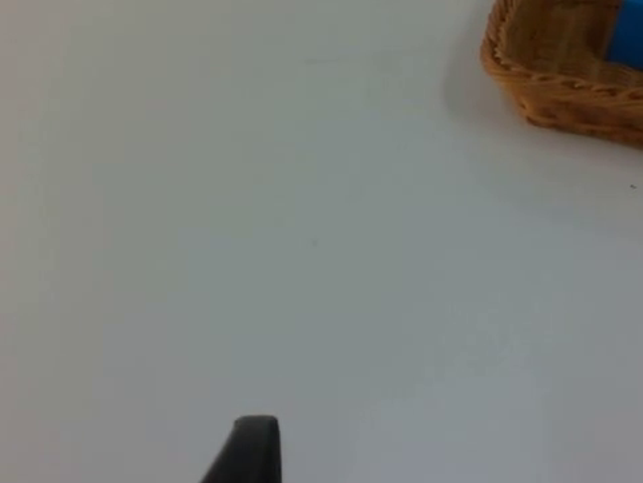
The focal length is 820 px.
greater camera distance (pixel 455,317, pixel 155,8)	pixel 155,8
nearer the camera, pixel 78,101 or pixel 305,359	pixel 305,359
pixel 364,399 distance from viewpoint (metres)	0.445
pixel 251,117 depth value (metres)	0.597
pixel 281,428 camera depth (metres)	0.434
